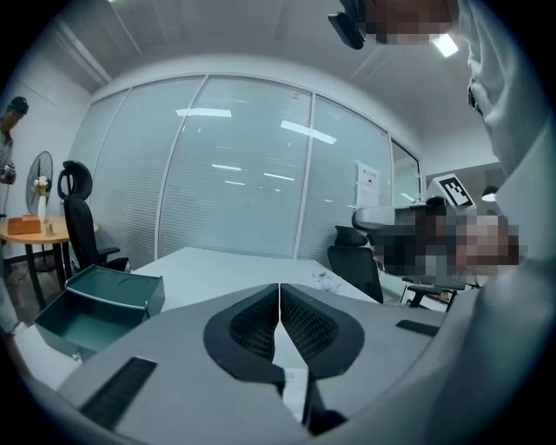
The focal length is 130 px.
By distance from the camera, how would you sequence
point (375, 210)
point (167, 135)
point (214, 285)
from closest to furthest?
1. point (375, 210)
2. point (214, 285)
3. point (167, 135)

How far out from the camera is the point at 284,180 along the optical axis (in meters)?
1.048

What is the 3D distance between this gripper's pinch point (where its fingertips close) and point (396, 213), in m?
0.155

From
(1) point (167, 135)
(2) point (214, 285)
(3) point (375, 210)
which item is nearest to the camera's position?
(3) point (375, 210)

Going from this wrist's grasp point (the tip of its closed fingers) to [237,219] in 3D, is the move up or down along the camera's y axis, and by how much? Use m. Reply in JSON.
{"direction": "up", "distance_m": 0.069}

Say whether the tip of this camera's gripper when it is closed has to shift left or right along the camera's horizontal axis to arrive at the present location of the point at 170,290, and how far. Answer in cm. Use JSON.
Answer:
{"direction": "left", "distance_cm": 39.1}

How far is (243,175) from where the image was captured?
98.5 cm

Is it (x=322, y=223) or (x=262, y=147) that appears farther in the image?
(x=322, y=223)

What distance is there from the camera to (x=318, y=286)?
461 mm

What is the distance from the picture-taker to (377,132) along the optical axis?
4.141ft

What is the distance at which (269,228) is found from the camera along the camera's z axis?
40.82 inches

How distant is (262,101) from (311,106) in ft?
1.649

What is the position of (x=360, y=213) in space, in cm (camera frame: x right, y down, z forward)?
(11.5, -1.1, 16.5)

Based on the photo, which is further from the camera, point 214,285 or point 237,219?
point 237,219

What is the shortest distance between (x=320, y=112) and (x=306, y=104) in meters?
0.166

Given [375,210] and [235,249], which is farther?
[235,249]

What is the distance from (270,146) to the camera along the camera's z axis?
40.03 inches

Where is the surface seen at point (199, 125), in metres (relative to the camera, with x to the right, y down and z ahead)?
(-0.689, -0.839, 0.892)

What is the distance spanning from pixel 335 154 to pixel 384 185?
745mm

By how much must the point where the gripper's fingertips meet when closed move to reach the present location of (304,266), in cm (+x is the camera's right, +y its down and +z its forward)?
(17.8, 26.7, 78.5)

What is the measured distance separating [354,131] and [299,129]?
0.687 meters

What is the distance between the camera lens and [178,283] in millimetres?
415

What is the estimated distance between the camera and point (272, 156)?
1023 millimetres

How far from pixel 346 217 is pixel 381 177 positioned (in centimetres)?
74.7

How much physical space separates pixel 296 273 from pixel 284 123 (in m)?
1.235

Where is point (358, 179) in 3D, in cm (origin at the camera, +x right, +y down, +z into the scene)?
(82.3, -43.3, 119.7)

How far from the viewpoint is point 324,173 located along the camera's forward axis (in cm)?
112.1
